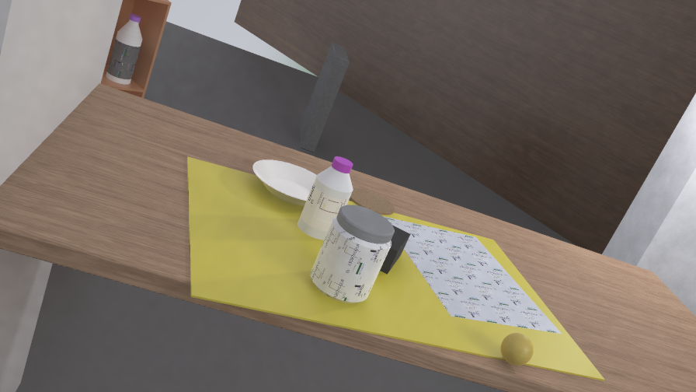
Could you estimate how far the bottle @ <326, 198> is from the camera?
Approximately 41.3 inches
what depth is the coaster @ <371, 201> at
Approximately 50.9 inches
Estimate how far the jar @ <352, 253> lies from the coaster @ <371, 201> in the physical scene.
Approximately 16.0 inches
Would you say the jar @ <352, 253> or point <342, 197> is farther from the camera?
Point <342, 197>
Report the point-to-point distance between the plate @ <285, 180> and the bottle @ <326, 198>.
Approximately 7.8 inches
How much distance separates the camera from point <456, 278>?
Approximately 44.7 inches
depth of the plate @ <285, 180>
Approximately 48.4 inches
I need the depth offset of point <289, 172> relative to point <348, 208>, please.
Approximately 12.3 inches
